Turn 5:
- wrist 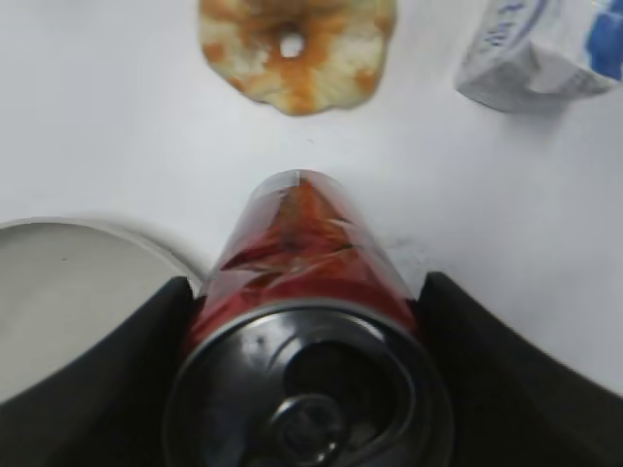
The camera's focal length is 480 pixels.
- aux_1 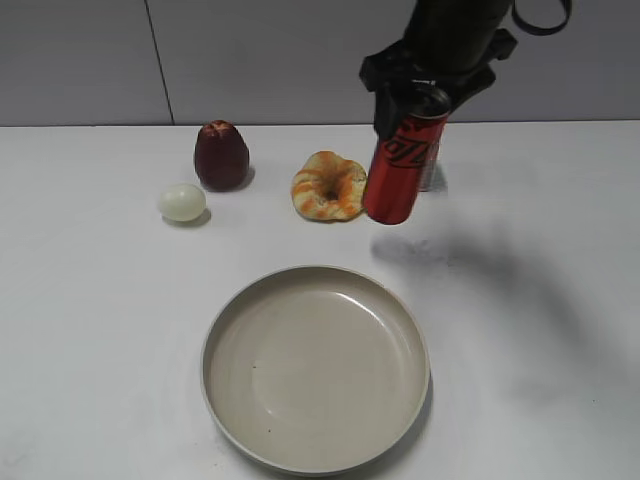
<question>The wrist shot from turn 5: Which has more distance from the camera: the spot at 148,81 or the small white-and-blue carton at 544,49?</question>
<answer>The spot at 148,81.</answer>
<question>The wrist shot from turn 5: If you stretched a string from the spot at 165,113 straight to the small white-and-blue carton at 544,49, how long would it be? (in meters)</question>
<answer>0.201 metres.</answer>
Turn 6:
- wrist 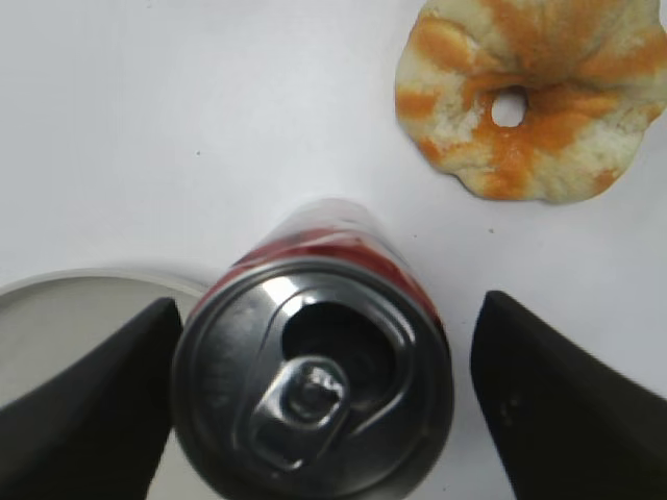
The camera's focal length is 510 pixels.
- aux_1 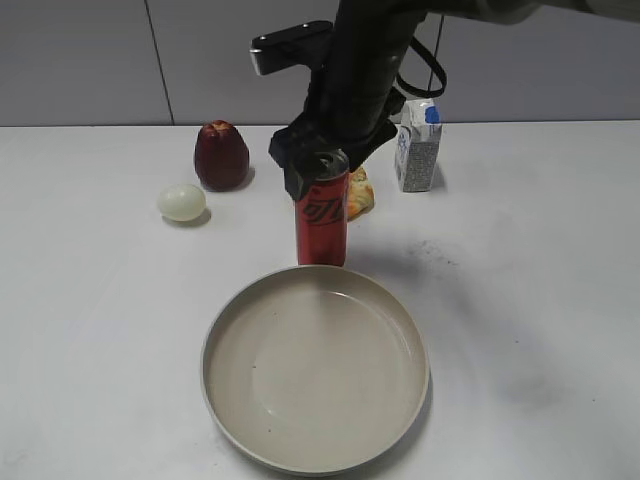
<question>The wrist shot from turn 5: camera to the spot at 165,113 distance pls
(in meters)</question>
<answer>0.282 metres.</answer>
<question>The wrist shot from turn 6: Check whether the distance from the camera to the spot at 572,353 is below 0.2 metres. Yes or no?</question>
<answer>Yes.</answer>
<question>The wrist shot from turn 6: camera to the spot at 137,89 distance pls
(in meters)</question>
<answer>0.228 metres.</answer>
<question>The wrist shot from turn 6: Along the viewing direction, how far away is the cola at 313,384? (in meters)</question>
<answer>0.088 metres.</answer>
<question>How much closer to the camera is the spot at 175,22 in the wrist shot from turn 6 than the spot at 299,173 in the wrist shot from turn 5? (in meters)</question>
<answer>0.053 metres.</answer>
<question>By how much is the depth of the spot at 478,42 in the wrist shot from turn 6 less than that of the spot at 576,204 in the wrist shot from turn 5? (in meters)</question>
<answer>0.093 metres.</answer>
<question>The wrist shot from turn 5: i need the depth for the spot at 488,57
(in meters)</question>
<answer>0.221 metres.</answer>
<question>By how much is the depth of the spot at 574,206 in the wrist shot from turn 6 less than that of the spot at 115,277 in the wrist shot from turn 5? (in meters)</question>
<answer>0.061 metres.</answer>
